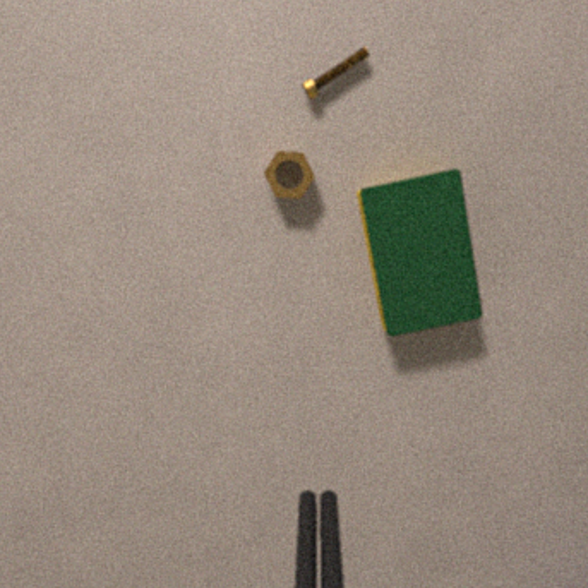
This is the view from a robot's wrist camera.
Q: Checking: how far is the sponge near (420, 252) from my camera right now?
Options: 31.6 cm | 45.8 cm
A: 31.6 cm
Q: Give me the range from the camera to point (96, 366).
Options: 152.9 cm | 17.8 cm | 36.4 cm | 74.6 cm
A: 36.4 cm
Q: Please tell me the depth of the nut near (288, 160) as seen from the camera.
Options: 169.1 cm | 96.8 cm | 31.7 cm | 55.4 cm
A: 31.7 cm
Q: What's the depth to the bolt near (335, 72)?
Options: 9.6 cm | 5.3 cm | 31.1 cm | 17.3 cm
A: 31.1 cm
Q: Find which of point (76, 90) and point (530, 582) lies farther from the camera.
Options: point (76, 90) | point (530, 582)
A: point (530, 582)
